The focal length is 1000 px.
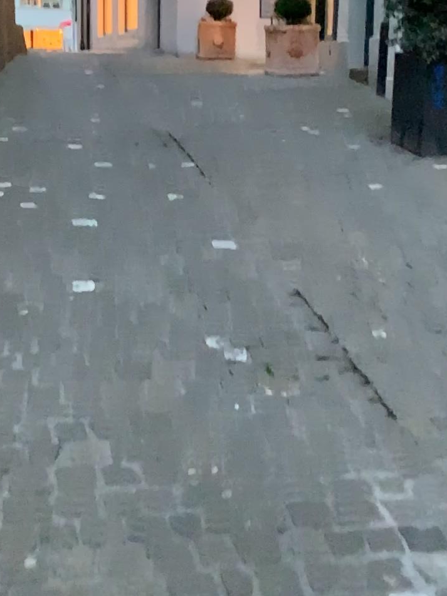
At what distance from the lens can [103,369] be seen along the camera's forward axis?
2.94 meters

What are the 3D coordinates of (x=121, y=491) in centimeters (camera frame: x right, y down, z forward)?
(-23, 43, 230)

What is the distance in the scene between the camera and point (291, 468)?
248cm

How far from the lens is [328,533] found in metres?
2.21

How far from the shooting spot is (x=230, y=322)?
3387 mm

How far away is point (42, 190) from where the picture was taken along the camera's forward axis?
486cm

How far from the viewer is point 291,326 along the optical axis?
3382mm

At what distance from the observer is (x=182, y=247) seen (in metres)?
4.15

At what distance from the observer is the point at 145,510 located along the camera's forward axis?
7.35 feet

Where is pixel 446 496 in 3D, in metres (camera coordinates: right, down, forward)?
(0.52, 0.46, 2.38)

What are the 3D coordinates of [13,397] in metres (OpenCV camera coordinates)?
(-0.56, 0.26, 2.70)

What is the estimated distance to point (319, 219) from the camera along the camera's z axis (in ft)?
15.3
